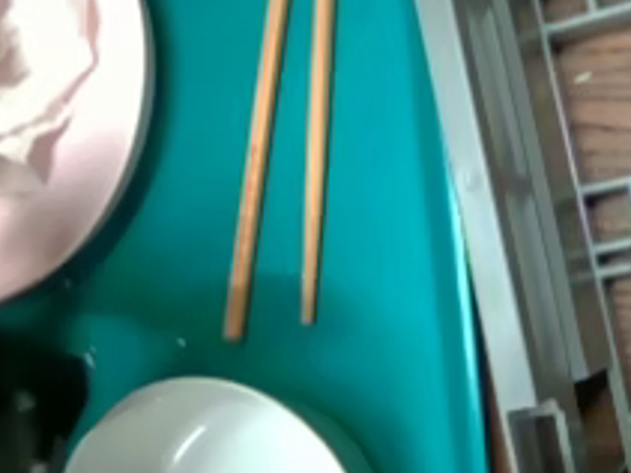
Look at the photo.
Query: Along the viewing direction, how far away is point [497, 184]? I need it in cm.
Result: 22.8
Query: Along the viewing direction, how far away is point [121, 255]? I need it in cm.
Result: 38.6
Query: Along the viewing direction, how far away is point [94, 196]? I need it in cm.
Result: 37.1
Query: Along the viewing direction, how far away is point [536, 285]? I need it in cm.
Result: 24.2
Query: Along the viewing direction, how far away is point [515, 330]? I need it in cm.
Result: 22.0
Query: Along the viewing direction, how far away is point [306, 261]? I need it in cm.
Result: 34.8
